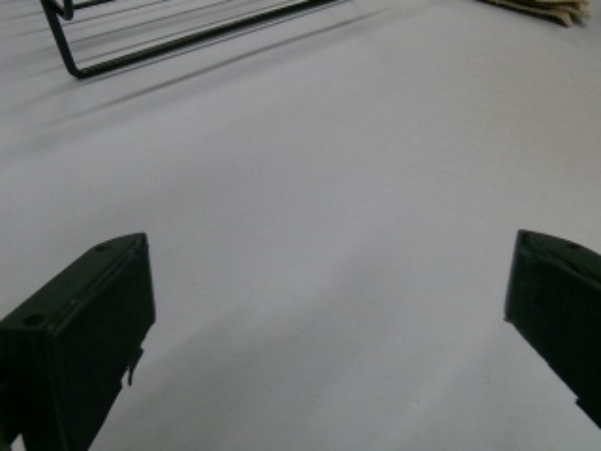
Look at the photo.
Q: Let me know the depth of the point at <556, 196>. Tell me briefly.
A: 19.0 cm from the camera.
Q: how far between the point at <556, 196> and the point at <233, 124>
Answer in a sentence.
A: That's roughly 15.3 cm.
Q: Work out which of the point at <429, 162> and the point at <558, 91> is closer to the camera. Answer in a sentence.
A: I'd say the point at <429, 162>.
